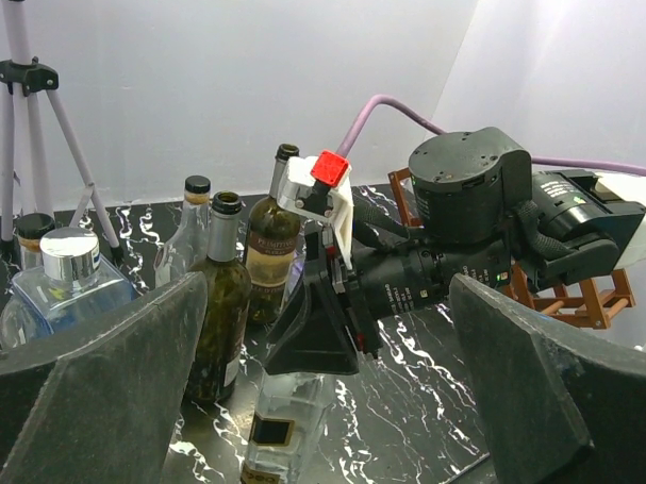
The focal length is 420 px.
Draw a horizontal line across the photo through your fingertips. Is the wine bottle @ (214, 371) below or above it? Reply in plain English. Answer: In the photo, the wine bottle @ (214, 371) is below the fingertips.
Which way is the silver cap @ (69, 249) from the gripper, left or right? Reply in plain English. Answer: Easy: left.
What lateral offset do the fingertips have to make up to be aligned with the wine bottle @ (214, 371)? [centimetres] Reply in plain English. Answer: Maybe 13.9 cm left.
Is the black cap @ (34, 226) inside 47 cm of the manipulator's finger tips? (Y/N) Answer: Y
